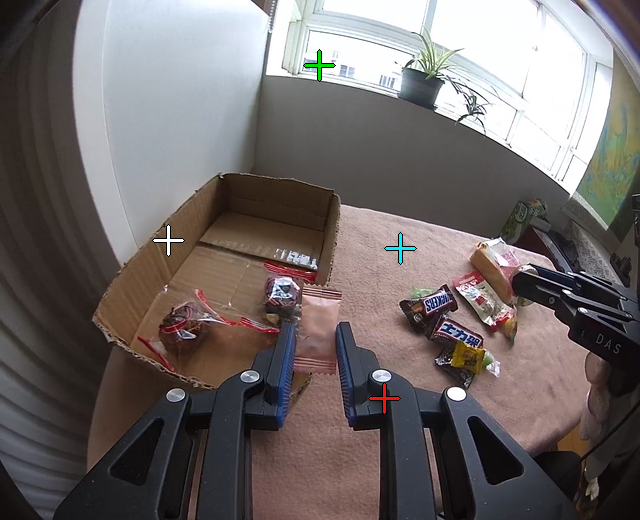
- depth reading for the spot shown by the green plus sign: 1106 mm
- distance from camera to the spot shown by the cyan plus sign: 352 mm
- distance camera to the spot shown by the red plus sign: 71 mm
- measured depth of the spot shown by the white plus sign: 225 mm
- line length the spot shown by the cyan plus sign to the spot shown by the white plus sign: 308 mm
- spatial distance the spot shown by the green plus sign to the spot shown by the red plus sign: 1609 mm
